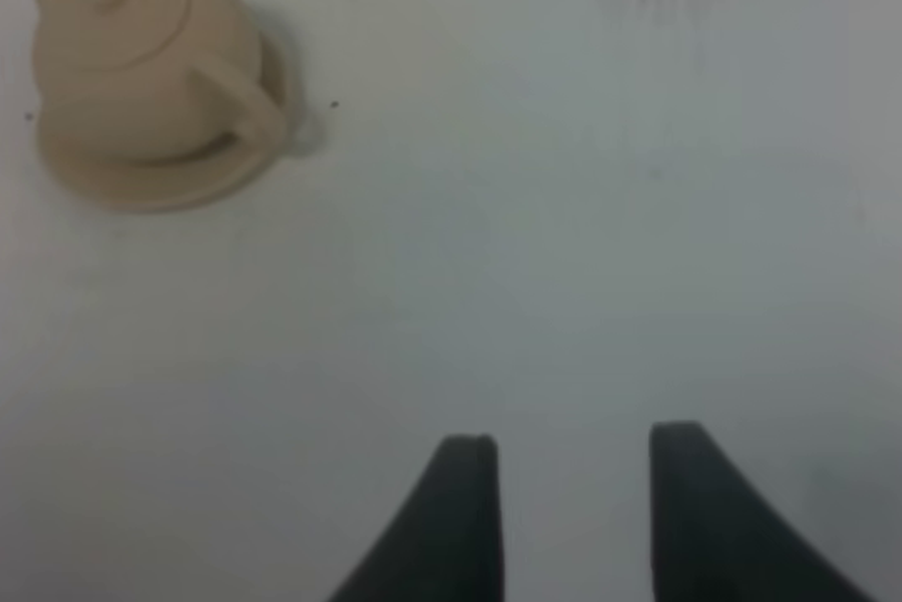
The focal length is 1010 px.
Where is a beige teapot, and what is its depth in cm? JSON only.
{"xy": [159, 79], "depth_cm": 39.2}
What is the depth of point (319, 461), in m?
0.374
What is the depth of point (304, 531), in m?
0.361
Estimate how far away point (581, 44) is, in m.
0.472
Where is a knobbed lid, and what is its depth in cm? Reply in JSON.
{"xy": [112, 12], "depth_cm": 39.1}
